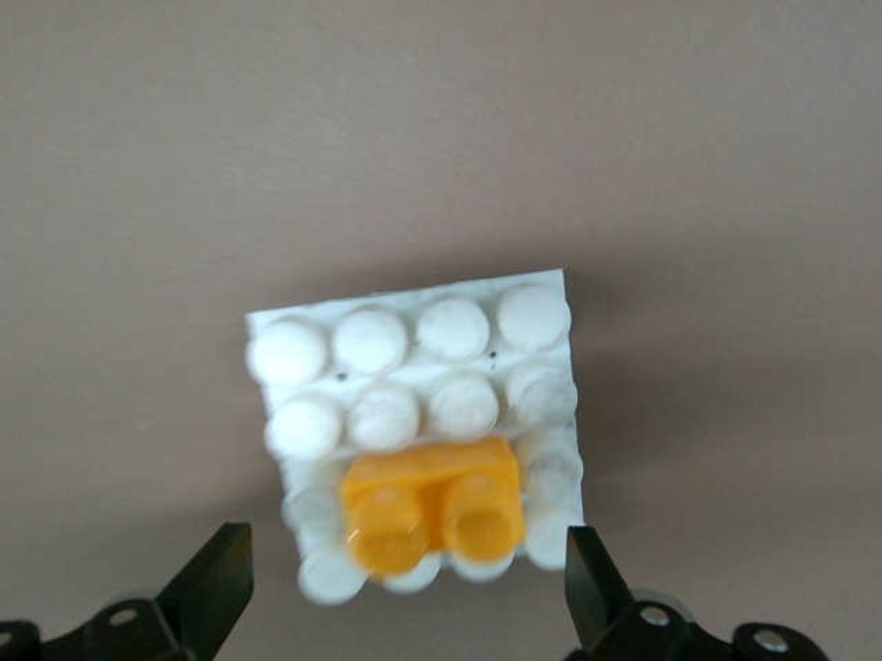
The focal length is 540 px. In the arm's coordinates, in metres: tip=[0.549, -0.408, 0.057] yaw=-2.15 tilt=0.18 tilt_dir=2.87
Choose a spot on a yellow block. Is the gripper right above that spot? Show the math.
Yellow block: pixel (434, 503)
Spot straight below the gripper: (411, 518)
Gap right in the image ≈ 0.008 m
Gap up in the image ≈ -0.002 m
Image right, in the arm's axes = (cos(yaw), sin(yaw)) = (cos(-2.15), sin(-2.15)) = (-0.547, -0.837)
Image up, in the arm's axes = (-sin(yaw), cos(yaw)) = (0.837, -0.547)
Move = gap right * image right + gap up * image up = 0.008 * (-0.547, -0.837) + (-0.002) * (0.837, -0.547) = (-0.006, -0.006) m
Goal = tip + move = (0.549, -0.408) + (-0.006, -0.006) = (0.543, -0.414) m
Length of the move = sqrt((-0.006)^2 + (-0.006)^2) = 0.008 m
Lined up (within 0.02 m)? 0.008 < 0.02, so yes
